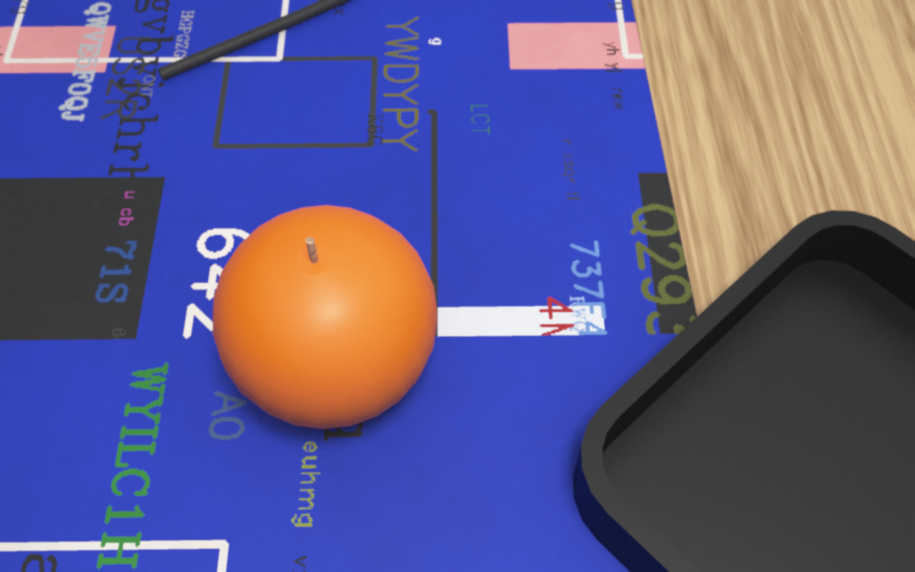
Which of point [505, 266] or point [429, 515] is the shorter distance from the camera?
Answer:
point [429, 515]
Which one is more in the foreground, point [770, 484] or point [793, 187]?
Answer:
point [770, 484]
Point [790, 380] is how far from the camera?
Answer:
13 in
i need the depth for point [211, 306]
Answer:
14 in
